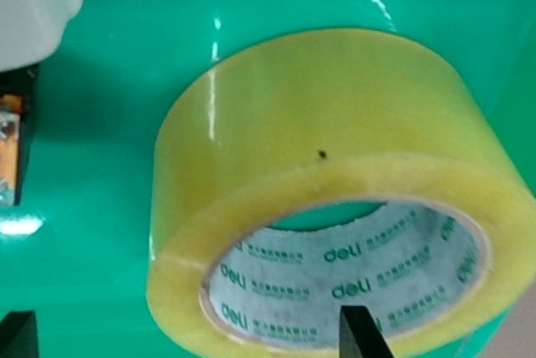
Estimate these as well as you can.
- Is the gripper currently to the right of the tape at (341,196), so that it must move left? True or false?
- false
